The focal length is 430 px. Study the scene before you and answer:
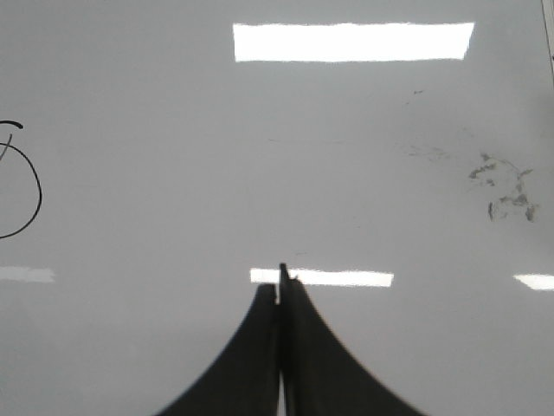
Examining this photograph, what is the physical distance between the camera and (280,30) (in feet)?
1.28

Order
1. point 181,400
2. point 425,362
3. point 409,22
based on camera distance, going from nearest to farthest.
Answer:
1. point 181,400
2. point 425,362
3. point 409,22

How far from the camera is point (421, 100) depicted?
0.37 metres

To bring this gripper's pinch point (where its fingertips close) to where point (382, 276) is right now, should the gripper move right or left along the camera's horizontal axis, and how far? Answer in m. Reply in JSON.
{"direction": "right", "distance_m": 0.083}

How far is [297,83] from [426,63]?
4.55 inches

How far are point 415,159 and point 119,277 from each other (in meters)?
0.26

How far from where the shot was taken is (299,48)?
0.39 metres

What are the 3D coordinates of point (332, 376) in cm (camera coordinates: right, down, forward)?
(1.0, 2.9, 7.1)

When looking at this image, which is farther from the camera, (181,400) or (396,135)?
(396,135)

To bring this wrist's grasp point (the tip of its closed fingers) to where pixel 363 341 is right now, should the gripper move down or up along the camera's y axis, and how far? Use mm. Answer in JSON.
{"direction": "down", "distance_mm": 78}

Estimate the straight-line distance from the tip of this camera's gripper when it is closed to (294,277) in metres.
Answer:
0.23

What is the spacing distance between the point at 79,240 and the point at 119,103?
0.12m

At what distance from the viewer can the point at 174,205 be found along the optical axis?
0.36 meters

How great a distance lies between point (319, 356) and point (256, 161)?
0.30 m

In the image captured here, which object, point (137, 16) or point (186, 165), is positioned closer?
point (186, 165)

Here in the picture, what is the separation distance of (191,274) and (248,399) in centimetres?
29.0

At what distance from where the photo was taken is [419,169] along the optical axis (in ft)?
1.19

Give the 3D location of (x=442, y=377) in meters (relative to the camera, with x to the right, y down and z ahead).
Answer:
(0.127, 0.135, 0.323)

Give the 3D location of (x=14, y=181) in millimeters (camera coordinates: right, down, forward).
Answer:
(-223, -14, 368)

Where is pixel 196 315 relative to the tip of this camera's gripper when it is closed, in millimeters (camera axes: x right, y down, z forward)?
(-65, 61, 222)

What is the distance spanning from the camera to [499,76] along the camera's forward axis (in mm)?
377

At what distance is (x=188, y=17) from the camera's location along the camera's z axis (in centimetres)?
39.3

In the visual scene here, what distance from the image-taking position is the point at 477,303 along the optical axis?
13.23 inches

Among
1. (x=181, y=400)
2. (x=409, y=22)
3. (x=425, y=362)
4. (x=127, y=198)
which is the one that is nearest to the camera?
(x=181, y=400)

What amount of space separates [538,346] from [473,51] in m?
0.25

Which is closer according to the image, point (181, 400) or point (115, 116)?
point (181, 400)

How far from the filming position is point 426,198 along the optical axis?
356 mm
